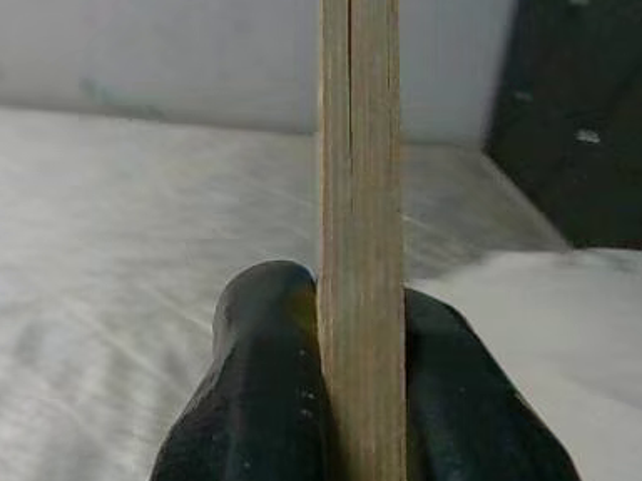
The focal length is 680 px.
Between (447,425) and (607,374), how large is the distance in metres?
0.509

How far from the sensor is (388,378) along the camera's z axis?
0.066 m

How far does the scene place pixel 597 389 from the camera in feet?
1.677

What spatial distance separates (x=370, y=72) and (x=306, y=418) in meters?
0.040

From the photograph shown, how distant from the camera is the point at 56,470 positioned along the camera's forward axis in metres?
0.543

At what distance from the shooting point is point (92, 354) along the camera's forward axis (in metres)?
0.688

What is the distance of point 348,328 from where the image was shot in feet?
0.224

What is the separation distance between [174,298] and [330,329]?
2.493 feet

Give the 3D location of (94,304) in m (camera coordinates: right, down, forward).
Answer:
(-0.262, 0.074, 0.773)

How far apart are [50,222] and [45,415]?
40.9 cm

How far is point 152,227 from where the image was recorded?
962 mm

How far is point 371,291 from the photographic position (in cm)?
6.9

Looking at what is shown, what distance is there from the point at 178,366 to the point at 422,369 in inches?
25.54

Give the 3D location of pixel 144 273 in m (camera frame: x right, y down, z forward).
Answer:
(-0.223, 0.041, 0.849)

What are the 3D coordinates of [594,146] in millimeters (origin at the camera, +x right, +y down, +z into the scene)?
(402, -140, 1022)

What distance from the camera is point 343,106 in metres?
0.078

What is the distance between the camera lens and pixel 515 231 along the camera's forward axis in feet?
3.644

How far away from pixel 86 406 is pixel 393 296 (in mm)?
610
